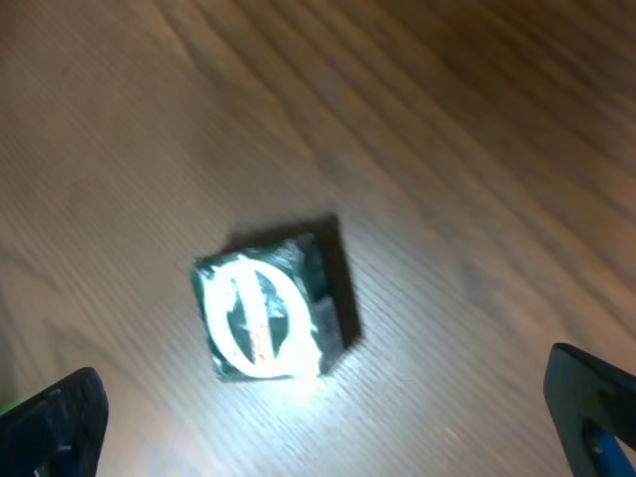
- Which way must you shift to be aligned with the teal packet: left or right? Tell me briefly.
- Left, no doubt.
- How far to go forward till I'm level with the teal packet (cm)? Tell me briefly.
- 9.5 cm more.
